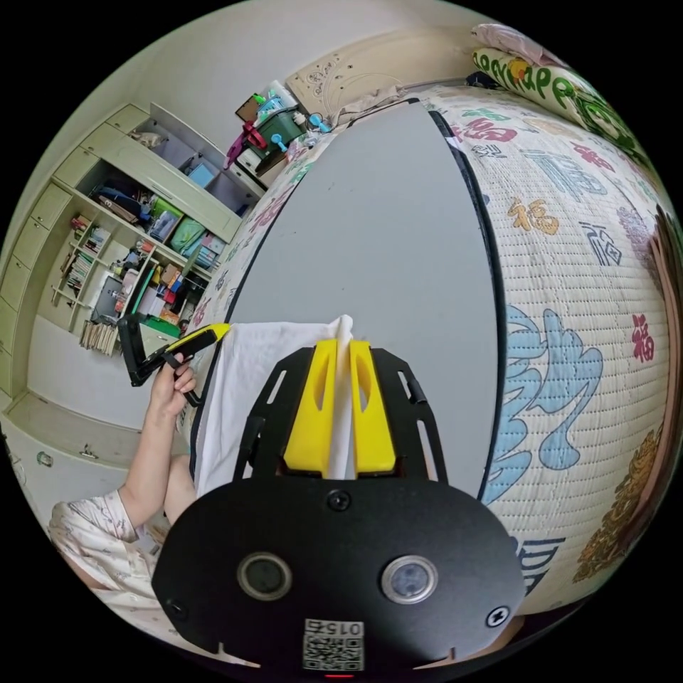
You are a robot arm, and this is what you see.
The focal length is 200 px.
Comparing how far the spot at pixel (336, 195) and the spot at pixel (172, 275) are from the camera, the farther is the spot at pixel (172, 275).
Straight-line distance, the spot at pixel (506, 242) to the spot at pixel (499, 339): 13 cm.
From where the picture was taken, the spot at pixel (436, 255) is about 19 cm away.
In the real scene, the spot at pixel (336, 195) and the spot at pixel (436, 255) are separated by 31 cm, point to point.
